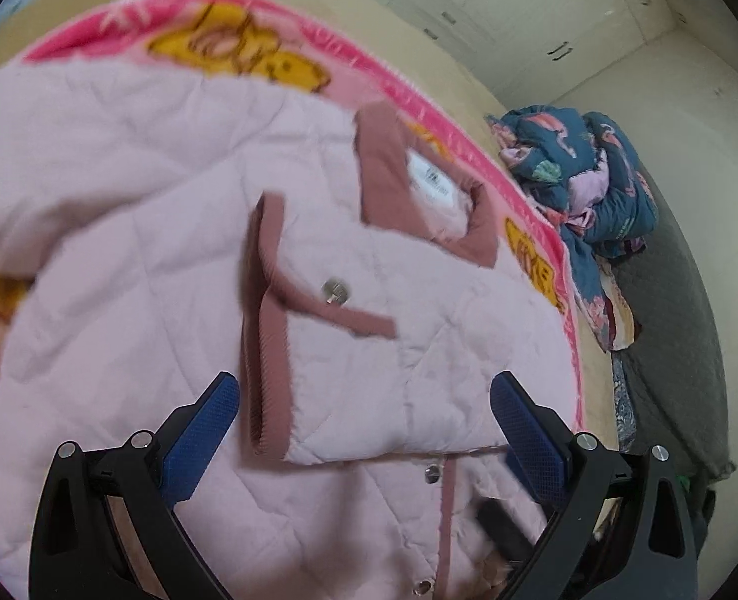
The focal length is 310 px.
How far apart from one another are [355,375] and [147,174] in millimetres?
157

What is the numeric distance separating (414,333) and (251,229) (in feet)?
0.379

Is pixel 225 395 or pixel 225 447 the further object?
pixel 225 447

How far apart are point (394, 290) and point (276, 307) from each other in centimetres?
7.7

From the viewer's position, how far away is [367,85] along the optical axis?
373 mm

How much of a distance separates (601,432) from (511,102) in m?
2.607

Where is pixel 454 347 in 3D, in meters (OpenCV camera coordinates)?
(0.058, 0.032, 0.202)

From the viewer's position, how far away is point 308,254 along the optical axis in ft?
0.522

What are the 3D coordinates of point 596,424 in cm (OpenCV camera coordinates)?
(60.5, 33.4, 60.3)

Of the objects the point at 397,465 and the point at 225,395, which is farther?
the point at 397,465

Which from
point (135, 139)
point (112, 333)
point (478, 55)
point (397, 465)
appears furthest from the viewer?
point (478, 55)

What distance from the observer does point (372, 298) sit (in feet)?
0.571

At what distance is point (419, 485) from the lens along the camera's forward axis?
0.187 meters

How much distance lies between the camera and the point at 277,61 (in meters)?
0.273

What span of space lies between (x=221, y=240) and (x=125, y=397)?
0.098 meters

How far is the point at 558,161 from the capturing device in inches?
27.54

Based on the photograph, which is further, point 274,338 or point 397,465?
point 397,465

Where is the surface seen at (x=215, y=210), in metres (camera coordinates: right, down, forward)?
(-0.087, -0.051, 0.155)

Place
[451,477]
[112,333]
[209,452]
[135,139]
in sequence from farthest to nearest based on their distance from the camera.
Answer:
[451,477]
[135,139]
[112,333]
[209,452]

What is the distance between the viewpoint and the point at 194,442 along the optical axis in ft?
0.238

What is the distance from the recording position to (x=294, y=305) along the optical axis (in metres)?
0.141

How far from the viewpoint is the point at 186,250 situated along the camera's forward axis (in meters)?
0.138

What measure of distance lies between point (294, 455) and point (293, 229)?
11.3 cm
